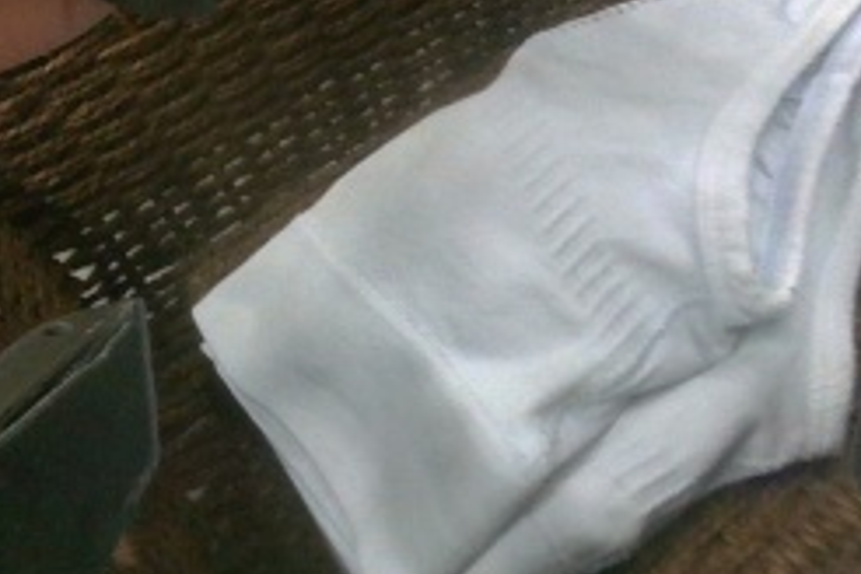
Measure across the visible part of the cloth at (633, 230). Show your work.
Actual size ≈ 15.1 cm
Edges: (520, 51), (782, 465)
Size in the image = sqrt((782 - 520)^2 + (465 - 51)^2) = 490 px
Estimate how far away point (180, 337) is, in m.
0.308
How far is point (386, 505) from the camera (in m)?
0.217
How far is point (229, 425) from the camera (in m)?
0.282
